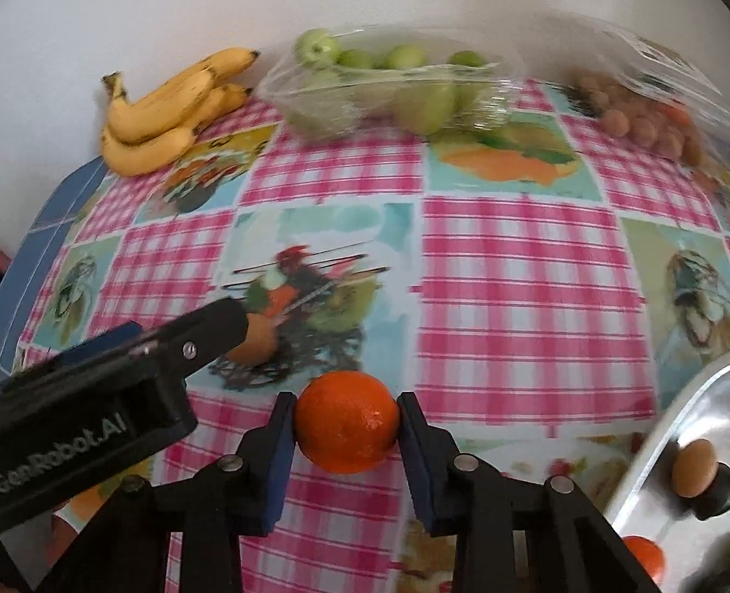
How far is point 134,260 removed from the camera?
214 millimetres

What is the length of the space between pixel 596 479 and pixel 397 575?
9.2 cm

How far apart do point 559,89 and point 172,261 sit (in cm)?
38.2

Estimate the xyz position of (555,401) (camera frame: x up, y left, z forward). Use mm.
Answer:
(-43, -83, 119)

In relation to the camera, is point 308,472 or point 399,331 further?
point 399,331

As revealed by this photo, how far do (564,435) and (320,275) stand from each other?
0.141 metres

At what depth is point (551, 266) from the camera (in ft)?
0.489

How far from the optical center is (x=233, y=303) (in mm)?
120

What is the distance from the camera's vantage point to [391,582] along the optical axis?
0.309 ft

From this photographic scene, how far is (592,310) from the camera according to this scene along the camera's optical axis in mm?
134

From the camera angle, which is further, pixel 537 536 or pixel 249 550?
pixel 249 550

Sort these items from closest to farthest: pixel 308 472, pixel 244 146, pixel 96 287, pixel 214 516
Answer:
pixel 214 516 → pixel 308 472 → pixel 96 287 → pixel 244 146

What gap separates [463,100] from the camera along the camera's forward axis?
7.03 inches

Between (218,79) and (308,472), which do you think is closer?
(308,472)

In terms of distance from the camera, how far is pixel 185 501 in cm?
5.8

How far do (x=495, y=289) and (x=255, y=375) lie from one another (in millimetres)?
123

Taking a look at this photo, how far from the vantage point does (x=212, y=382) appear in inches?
5.99

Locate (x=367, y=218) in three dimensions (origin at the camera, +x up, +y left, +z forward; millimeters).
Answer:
(44, -2, 183)

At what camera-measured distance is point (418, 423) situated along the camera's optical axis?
0.306 feet

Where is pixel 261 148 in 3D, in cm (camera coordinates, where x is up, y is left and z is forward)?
(12.7, 8.5, 25.0)

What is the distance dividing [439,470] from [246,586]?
11.4 centimetres

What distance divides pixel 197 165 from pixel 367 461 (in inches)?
11.38

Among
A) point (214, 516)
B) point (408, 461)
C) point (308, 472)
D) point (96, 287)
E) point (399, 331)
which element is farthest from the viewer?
point (96, 287)
